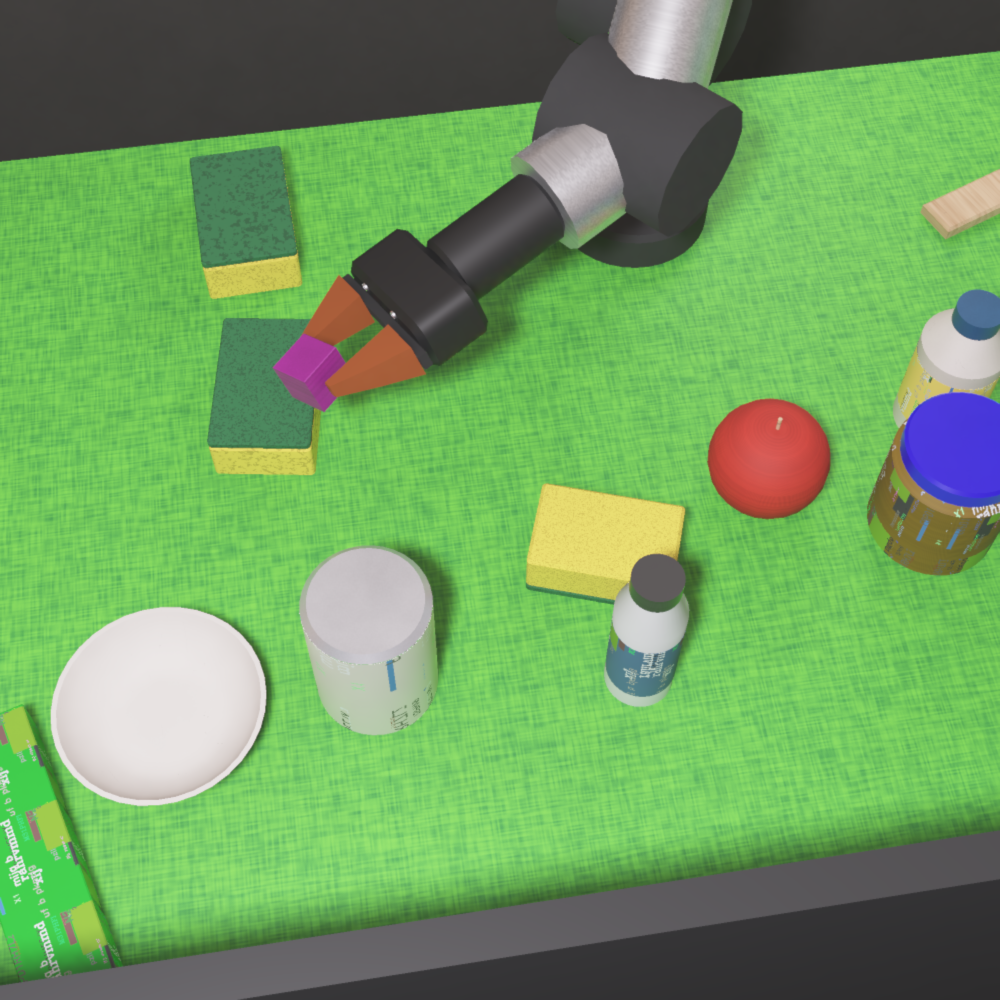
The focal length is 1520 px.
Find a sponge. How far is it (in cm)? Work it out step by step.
Pixel: (596, 541)
Opposite edges: (595, 601), (613, 495)
Span in the image = √((613 - 595)² + (601 - 495)²) = 108 px
Actual span ≈ 6.8 cm
Distance from the camera = focal length · actual span / span in the image = 1520 · 6.8 / 108 = 95.7 cm
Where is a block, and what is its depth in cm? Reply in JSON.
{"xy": [309, 371], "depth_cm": 85.2}
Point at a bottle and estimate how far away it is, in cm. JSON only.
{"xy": [954, 354], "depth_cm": 95.0}
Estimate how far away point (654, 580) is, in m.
0.827
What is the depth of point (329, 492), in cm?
100.4
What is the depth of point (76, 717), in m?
0.903
